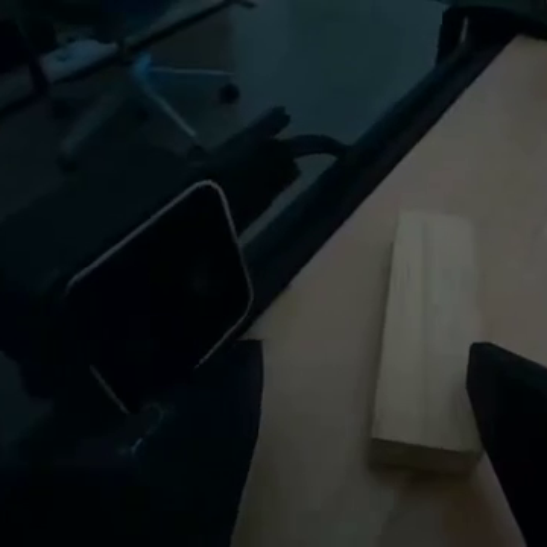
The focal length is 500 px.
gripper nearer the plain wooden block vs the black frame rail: plain wooden block
